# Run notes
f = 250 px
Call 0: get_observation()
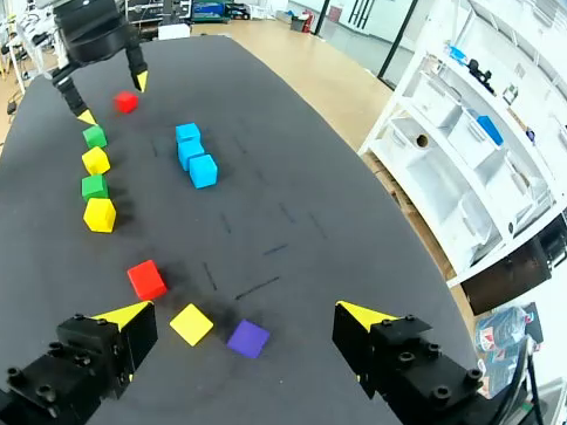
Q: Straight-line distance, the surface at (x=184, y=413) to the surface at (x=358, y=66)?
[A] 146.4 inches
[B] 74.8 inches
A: [A]
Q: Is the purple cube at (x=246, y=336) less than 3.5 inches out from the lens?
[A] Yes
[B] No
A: [B]
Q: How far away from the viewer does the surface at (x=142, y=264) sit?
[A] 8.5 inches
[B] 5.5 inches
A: [A]
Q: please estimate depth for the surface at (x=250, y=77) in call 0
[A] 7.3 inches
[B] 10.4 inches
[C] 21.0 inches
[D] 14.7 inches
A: [C]
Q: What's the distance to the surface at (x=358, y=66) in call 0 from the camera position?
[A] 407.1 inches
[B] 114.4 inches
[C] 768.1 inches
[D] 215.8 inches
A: [B]
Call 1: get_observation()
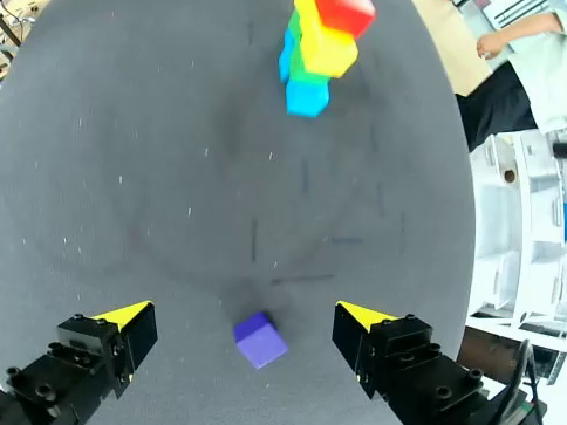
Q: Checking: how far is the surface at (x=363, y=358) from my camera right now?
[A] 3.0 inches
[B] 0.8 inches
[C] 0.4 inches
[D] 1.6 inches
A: [A]
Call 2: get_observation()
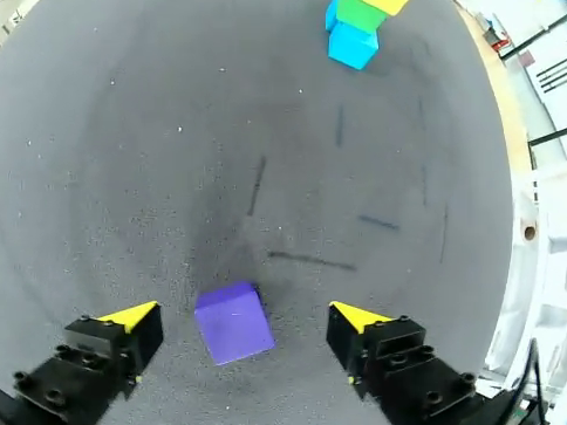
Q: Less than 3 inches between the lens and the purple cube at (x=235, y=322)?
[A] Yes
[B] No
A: [B]
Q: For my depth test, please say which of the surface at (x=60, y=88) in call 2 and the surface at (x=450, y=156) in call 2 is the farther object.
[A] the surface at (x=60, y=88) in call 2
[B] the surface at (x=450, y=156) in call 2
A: [B]
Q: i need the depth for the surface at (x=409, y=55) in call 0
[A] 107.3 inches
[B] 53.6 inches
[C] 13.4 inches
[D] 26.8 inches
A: [A]
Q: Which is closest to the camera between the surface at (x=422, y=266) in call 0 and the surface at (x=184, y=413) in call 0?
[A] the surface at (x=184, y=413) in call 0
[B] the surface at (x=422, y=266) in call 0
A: [A]
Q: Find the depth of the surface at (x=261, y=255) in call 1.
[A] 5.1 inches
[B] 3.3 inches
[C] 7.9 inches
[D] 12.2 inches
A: [C]
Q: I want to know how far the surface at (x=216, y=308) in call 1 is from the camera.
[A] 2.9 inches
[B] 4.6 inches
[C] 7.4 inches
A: [C]
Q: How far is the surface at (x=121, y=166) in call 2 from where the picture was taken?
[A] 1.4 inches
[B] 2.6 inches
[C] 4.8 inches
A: [C]
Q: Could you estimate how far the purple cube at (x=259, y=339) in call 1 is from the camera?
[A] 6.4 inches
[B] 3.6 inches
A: [A]
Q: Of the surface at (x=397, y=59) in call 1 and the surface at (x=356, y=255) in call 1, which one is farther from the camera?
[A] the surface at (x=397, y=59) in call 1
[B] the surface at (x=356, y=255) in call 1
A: [A]
